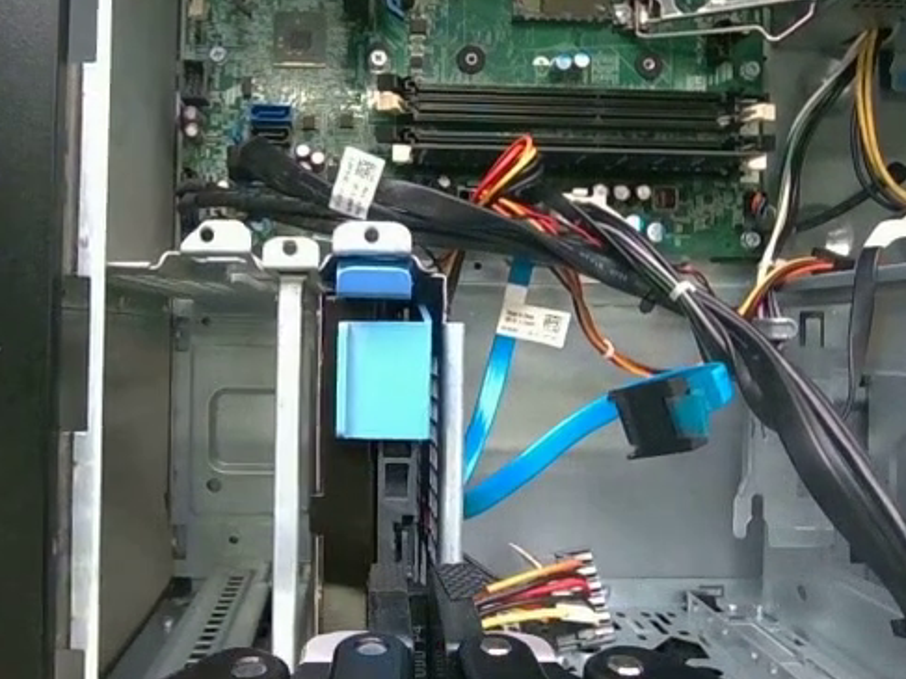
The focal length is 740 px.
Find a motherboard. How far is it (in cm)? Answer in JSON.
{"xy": [417, 13], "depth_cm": 30.8}
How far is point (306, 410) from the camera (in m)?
0.169
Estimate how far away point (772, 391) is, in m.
0.223
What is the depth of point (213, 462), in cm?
31.4
